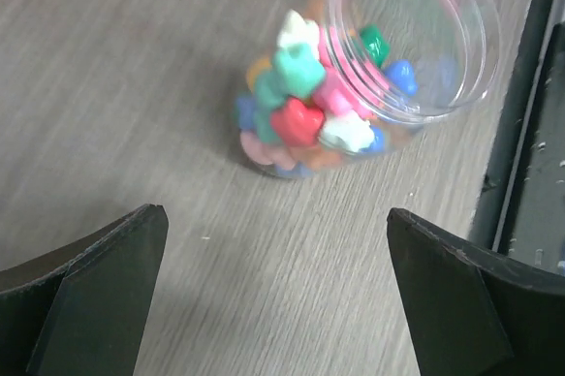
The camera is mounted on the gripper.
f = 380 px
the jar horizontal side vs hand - Right.
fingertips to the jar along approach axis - 0.073 metres.
